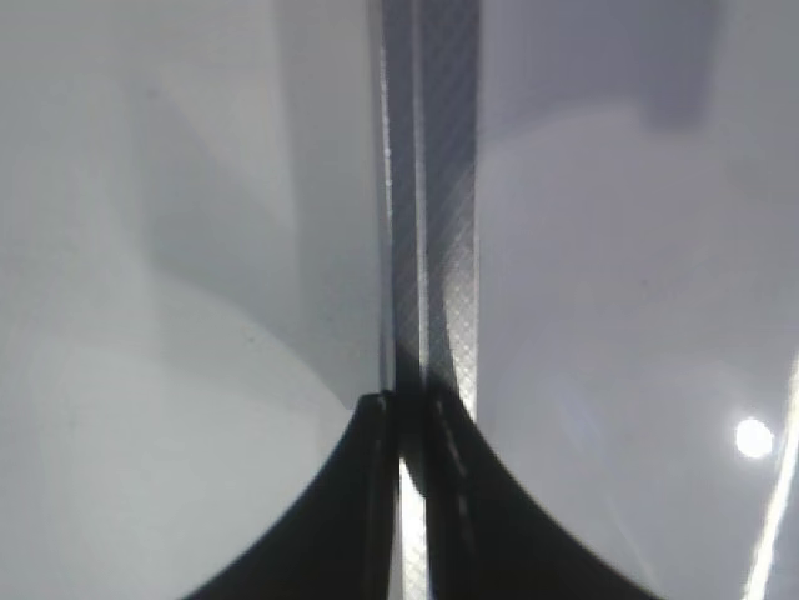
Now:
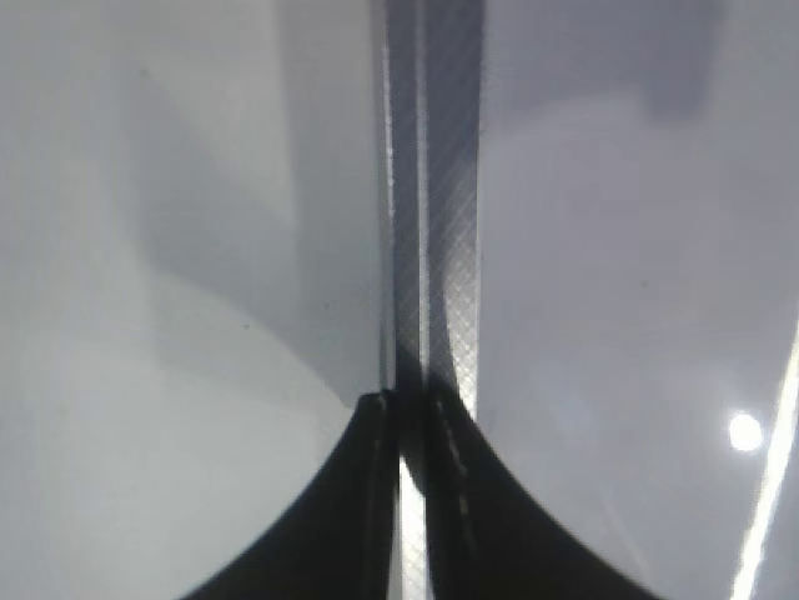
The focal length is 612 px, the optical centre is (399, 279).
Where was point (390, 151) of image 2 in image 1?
[387, 152]
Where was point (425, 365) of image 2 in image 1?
[424, 366]
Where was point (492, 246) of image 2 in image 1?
[492, 249]
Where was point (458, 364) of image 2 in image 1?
[458, 364]
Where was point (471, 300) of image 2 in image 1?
[470, 300]
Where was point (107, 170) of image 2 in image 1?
[111, 175]
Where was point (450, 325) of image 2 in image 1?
[449, 326]
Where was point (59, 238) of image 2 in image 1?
[64, 242]
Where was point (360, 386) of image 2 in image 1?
[359, 387]
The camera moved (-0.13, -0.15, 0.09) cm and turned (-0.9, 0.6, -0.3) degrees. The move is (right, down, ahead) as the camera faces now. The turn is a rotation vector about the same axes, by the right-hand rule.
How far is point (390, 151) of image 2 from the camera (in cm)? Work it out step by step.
In image 1: (387, 152)
Lens distortion: small
With the camera's turn undone = (387, 152) rotated by (0.9, -0.6, 0.3) degrees = (381, 142)
Parallax in x = 381 - 390 = -9 px, too small to triangulate
Depth ≈ 12.9 cm
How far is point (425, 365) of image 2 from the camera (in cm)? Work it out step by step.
In image 1: (424, 366)
Lens distortion: small
With the camera's turn undone = (424, 366) rotated by (0.9, -0.6, 0.3) degrees = (417, 356)
Parallax in y = 356 - 365 = -9 px, too small to triangulate
Depth ≈ 14.2 cm
